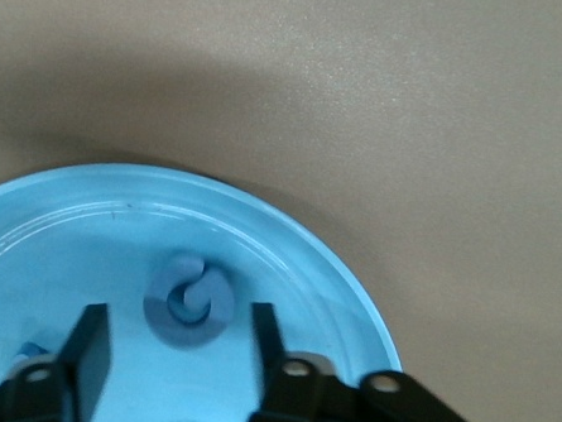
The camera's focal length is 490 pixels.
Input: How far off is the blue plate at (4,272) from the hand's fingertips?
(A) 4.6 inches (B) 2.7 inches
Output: (B)
